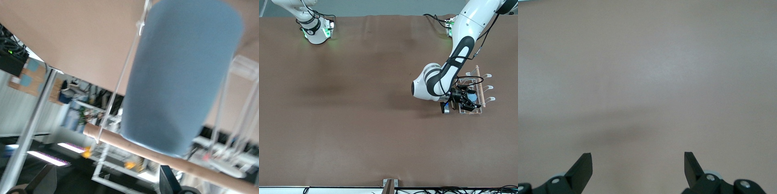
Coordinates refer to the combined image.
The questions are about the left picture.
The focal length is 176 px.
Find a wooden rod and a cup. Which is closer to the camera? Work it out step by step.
Wooden rod: pixel (217, 175), depth ≈ 18.6 cm
Cup: pixel (181, 75), depth ≈ 11.9 cm
Compare the depths: 11.9 < 18.6
Closer: cup
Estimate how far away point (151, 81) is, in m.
0.13
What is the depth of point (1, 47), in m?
0.63
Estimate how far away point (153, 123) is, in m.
0.13
